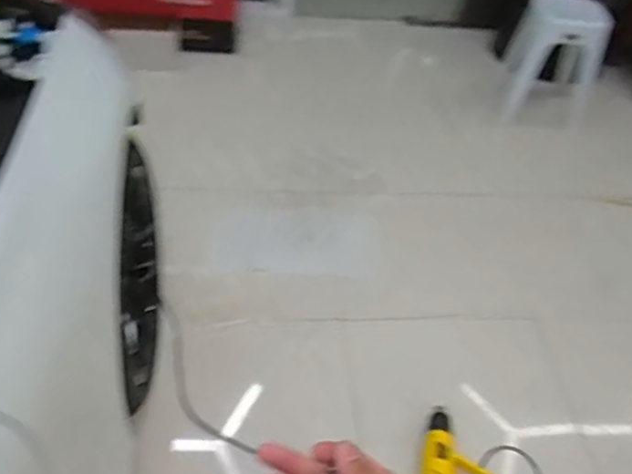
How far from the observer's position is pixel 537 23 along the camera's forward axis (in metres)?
2.641

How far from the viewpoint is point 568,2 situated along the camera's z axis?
245.9 cm

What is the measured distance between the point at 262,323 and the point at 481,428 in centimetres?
68.9

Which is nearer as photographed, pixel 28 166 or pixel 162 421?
pixel 28 166

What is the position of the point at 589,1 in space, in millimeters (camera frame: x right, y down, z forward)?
(1115, -960, 2513)

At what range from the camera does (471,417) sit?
1.683 metres

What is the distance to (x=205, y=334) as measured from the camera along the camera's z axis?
5.722ft

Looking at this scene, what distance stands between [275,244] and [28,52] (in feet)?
4.045

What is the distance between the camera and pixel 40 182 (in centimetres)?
84.7

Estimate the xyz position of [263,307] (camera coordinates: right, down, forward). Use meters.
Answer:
(-0.162, 0.217, 1.811)

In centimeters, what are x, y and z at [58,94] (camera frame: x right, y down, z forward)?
(-45.0, -24.9, 103.7)

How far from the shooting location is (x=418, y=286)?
206.9cm

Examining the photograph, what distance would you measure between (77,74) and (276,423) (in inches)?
40.65

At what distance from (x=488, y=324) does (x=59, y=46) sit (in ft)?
5.040

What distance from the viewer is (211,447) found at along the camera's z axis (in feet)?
4.722

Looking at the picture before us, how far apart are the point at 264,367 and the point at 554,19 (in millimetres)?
1911

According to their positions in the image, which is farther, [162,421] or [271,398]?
[271,398]

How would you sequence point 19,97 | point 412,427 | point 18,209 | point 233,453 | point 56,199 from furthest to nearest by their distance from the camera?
point 412,427, point 233,453, point 19,97, point 56,199, point 18,209

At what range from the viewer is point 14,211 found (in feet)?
2.544

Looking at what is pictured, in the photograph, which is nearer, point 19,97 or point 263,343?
point 19,97

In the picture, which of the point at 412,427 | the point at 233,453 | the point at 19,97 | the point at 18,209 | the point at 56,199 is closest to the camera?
the point at 18,209

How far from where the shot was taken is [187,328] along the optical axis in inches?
69.09

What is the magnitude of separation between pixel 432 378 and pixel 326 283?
0.476 m
